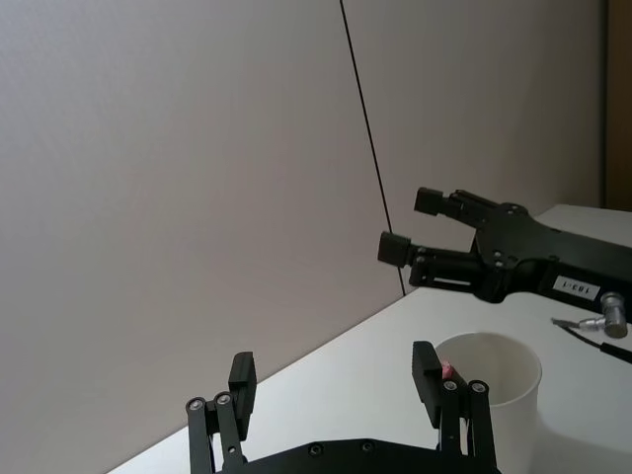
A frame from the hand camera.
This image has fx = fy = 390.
Input: Tell me the distance from the viewpoint to point (499,220). (Unit: inches) Reply in plain English.
Output: It's 9.8 in away.
Input: Is point (71,344) more than 10 in from where the picture was taken? Reply YES or NO.
Output: YES
Input: the depth at point (254,230), in inches? Reply in plain English.
Output: It's roughly 19.5 in from the lens.
Input: what is distance of point (256,136) to the camera
(Unit: inches) Reply in plain English.
Output: Approximately 18.6 in.
Input: Please tell me the depth of point (493,234) as seen from the camera. (Unit: inches) Reply in plain English.
Output: 9.2 in from the camera.
Input: What's the distance between point (493,234) and point (256,136), in inches? Reply in plain English.
Output: About 12.7 in, straight-line.
Input: How far is point (71,344) to point (254,230), in inches? Reply in plain English.
Output: Close to 9.3 in.
